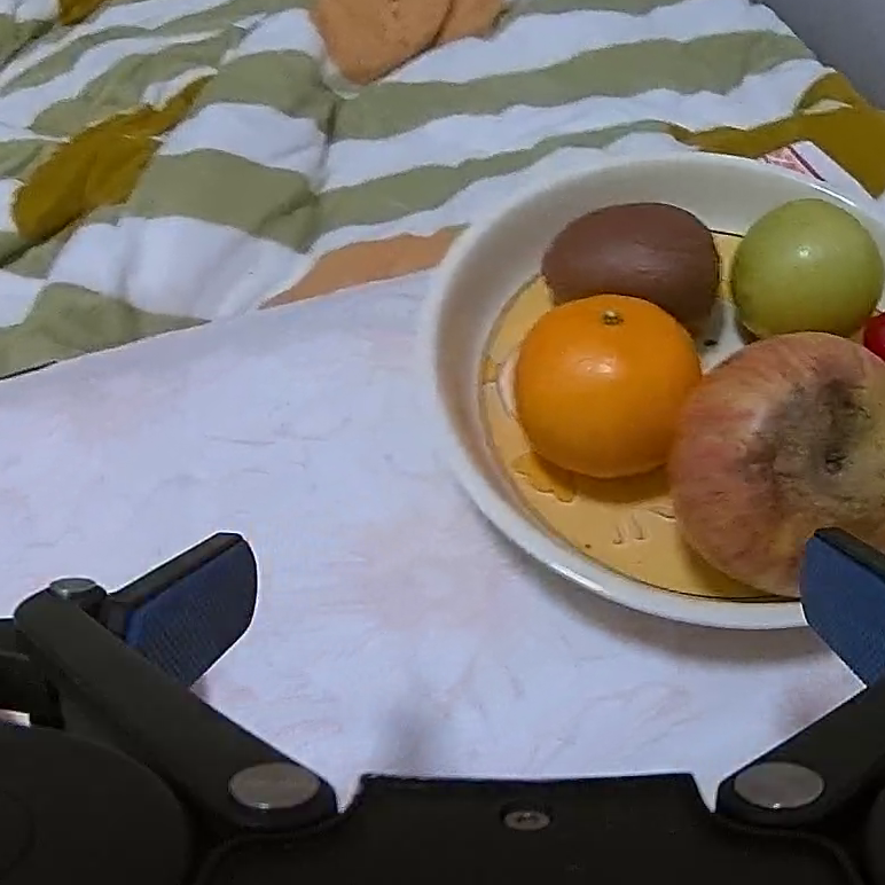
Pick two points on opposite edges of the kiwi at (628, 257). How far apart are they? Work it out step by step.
Real size ~ 5.9 cm
Edge pixels: (553, 240), (719, 278)
Size in pixels = sqrt((719 - 553)**2 + (278 - 240)**2) = 170 px
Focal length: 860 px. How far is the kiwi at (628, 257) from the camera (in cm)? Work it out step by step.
Distance = focal length * real size / size in pixels = 860 * 5.9 / 170 = 29.8 cm
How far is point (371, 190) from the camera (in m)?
0.666
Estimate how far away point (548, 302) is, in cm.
31.6
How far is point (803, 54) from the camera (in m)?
0.772
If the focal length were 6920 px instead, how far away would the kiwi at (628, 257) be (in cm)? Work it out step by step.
Distance = focal length * real size / size in pixels = 6920 * 5.9 / 170 = 240.2 cm
